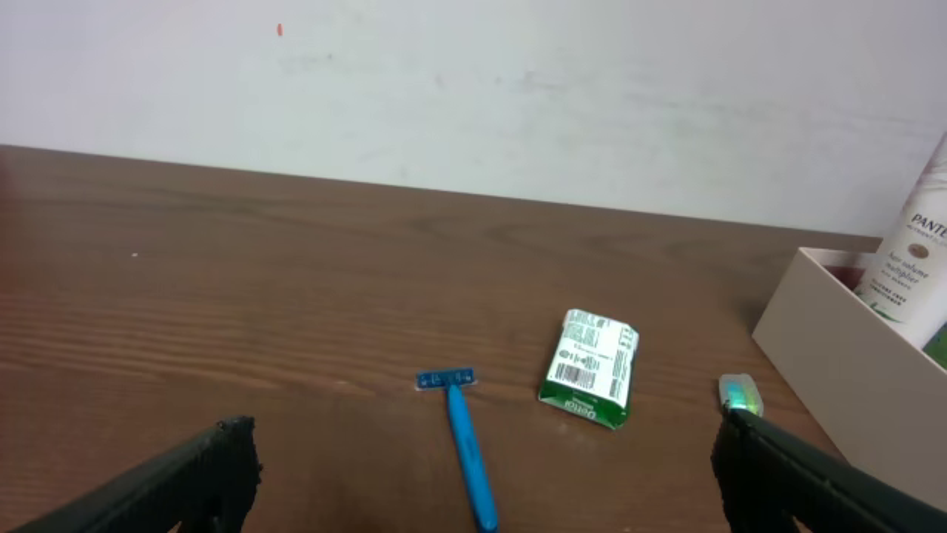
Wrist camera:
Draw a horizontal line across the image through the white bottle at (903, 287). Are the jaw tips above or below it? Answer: Below.
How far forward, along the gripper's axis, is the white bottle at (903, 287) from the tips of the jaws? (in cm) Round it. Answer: About 20 cm.
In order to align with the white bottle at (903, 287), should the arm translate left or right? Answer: Right.
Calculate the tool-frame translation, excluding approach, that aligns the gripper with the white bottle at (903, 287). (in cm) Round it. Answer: 27 cm right and 7 cm down.
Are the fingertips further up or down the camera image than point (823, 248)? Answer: Down.
